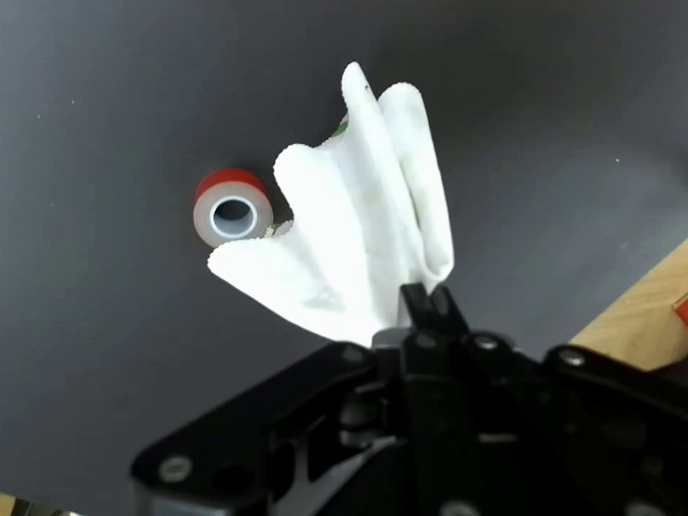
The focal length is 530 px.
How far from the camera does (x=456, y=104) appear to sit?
1.230ft

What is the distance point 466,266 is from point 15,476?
435mm

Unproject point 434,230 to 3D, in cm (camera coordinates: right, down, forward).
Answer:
(3.1, -0.9, 18.1)

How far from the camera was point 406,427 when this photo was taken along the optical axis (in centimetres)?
9.1

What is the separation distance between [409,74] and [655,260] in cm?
31.0

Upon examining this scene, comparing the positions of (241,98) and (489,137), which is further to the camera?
(489,137)

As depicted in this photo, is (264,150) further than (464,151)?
No

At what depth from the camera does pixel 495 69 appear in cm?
36.9

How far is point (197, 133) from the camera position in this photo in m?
0.343

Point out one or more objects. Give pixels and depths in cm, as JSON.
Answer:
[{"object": "gathered cloth", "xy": [357, 216], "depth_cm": 19.0}]

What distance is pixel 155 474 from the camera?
0.271 feet

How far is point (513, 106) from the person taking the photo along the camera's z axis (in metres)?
0.387

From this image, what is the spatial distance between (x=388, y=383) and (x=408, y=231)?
69 millimetres

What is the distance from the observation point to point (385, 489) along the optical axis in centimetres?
8.4

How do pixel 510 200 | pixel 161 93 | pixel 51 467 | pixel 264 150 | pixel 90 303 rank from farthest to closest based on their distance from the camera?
pixel 51 467 → pixel 510 200 → pixel 90 303 → pixel 264 150 → pixel 161 93

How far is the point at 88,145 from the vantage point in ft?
1.088

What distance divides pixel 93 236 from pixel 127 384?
140 mm

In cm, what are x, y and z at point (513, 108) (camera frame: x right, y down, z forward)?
(12.3, -10.9, 38.7)
